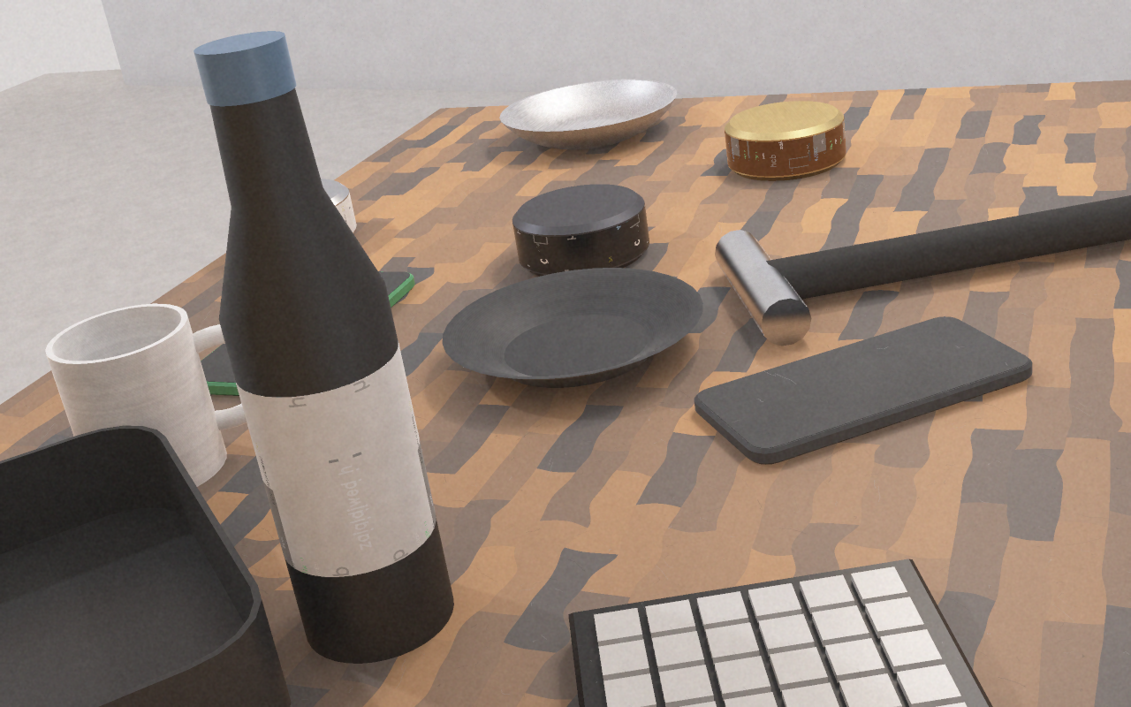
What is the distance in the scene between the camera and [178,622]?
1.800 feet

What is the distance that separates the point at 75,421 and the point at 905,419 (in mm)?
390

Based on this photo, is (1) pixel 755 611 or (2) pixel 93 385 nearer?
(1) pixel 755 611

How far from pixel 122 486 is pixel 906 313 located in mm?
410

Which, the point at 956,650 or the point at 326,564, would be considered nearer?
the point at 956,650

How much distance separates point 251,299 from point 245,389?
0.04m

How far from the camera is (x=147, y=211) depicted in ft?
13.69

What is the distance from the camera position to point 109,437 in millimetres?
624

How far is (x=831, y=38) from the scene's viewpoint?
163.28 inches

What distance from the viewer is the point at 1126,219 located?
749 millimetres

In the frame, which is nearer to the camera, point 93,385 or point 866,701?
point 866,701

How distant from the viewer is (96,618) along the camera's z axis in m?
0.56

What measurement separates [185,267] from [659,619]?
3.35 meters

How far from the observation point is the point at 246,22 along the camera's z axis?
546.1 cm

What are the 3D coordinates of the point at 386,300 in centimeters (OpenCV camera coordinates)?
(-6.4, -1.9, 47.9)

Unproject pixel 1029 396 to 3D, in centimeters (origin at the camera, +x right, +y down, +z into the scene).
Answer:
(21.5, 2.0, 62.2)

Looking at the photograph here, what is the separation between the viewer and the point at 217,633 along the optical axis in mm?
538
